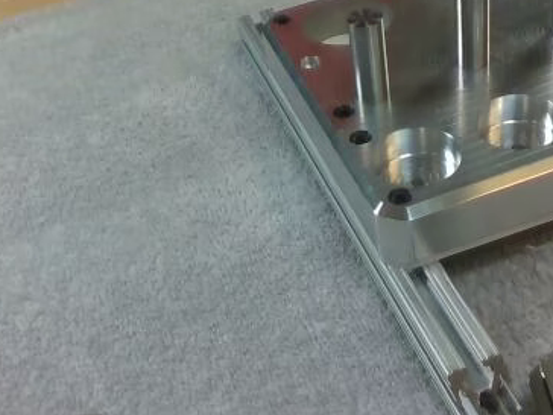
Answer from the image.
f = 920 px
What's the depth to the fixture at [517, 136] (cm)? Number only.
41.9
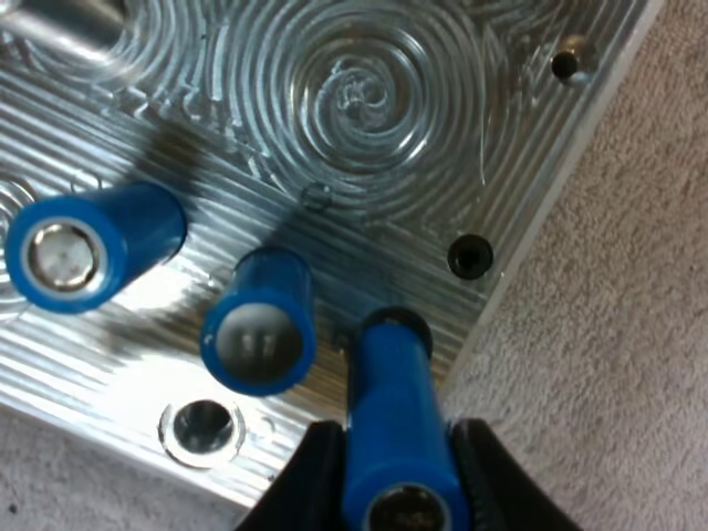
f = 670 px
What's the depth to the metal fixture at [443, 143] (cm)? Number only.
15.1
